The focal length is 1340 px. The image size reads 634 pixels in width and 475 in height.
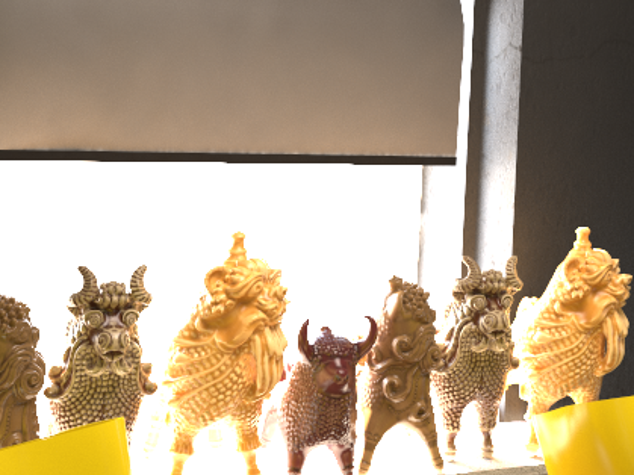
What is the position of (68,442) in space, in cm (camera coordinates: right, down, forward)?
(-47, 38, 266)

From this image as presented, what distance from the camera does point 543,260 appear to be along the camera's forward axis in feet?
14.1

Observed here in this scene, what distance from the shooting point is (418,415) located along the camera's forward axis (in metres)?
3.66

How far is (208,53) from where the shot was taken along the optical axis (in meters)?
3.94

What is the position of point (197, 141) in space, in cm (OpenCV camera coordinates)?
(-35, -28, 397)

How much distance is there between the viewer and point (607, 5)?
14.0 ft

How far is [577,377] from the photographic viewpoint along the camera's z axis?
384cm

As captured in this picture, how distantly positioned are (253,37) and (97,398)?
1233 millimetres

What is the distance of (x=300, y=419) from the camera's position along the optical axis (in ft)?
11.6

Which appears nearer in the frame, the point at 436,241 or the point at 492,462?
the point at 492,462

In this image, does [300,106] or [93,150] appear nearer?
[93,150]

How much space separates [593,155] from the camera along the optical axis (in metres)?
4.33

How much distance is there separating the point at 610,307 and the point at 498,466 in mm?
535

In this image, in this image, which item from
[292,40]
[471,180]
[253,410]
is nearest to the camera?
[253,410]

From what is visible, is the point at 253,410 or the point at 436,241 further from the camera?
the point at 436,241

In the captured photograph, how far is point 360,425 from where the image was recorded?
4.12 metres

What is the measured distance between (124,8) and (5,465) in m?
1.62

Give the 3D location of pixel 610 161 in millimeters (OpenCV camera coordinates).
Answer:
(959, -248, 4366)

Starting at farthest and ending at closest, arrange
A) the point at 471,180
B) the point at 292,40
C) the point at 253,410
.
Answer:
1. the point at 471,180
2. the point at 292,40
3. the point at 253,410

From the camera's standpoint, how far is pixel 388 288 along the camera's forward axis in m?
3.65

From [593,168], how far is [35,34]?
1832 millimetres

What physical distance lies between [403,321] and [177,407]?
0.62m

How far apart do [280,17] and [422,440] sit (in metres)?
1.30
